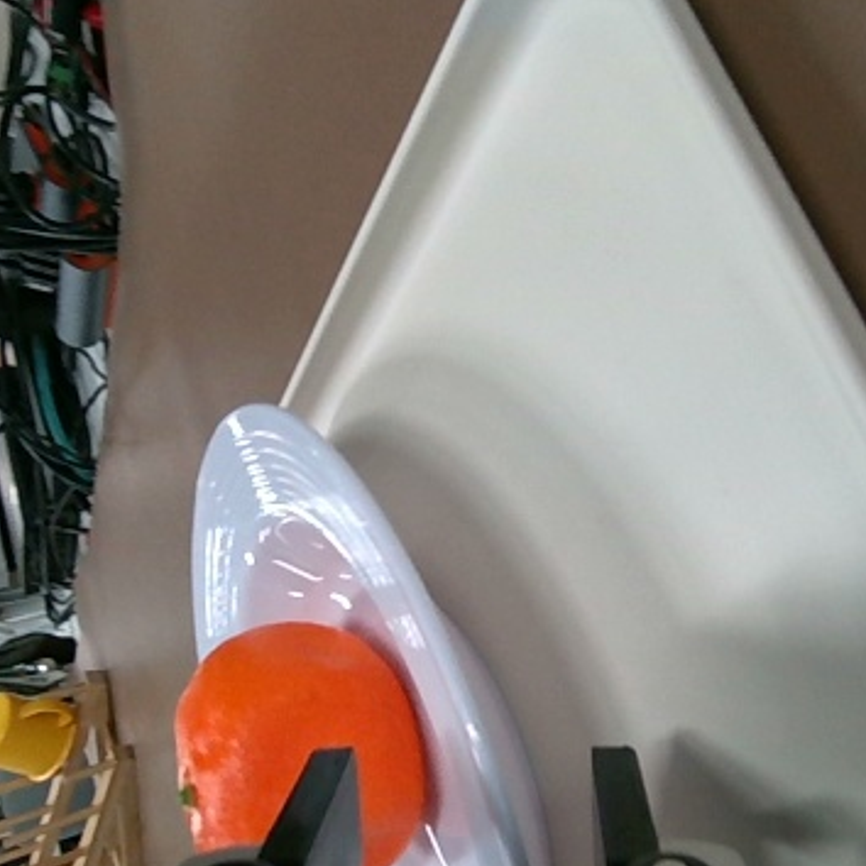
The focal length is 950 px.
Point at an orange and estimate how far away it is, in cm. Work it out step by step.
Location: (287, 725)
Edge pixels: (178, 715), (429, 778)
Size in the image = √((429 - 178)² + (778 - 715)²) = 259 px
True size ≈ 6.1 cm
Depth = focal length × true size / size in the image = 950 × 6.1 / 259 = 22.4 cm
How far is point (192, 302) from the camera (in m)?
0.42
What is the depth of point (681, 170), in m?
0.14
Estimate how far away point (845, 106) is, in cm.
12.4
